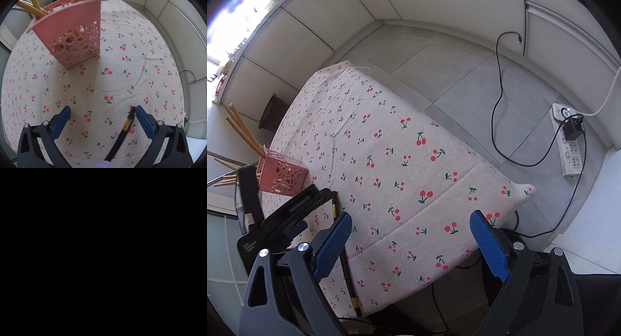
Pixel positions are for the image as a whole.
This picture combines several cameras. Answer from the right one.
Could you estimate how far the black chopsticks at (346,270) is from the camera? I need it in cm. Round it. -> Its depth is about 19 centimeters.
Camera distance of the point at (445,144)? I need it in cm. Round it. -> 17 centimeters from the camera.
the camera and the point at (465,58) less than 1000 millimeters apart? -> yes
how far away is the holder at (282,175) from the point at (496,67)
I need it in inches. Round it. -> Roughly 28 inches.
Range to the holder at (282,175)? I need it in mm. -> Roughly 230 millimeters from the viewpoint.
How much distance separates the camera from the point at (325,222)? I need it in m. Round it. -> About 0.23 meters.
